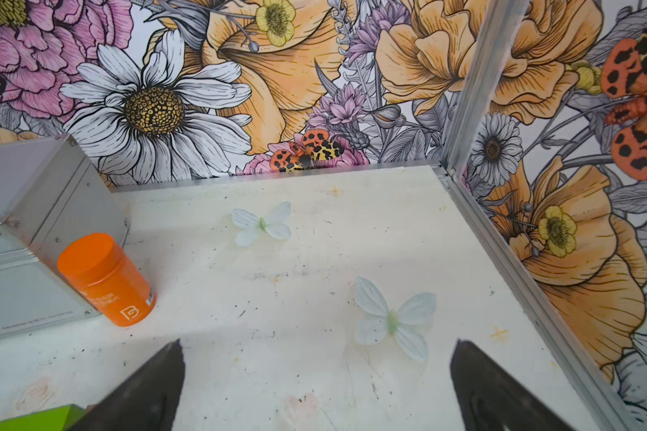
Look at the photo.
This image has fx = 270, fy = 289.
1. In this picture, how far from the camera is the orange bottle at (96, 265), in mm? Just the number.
274
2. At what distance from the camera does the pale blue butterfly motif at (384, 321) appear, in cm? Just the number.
33.7
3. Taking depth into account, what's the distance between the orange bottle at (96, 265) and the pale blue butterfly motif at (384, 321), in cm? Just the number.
32.0
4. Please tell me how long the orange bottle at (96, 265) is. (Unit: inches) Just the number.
4.5
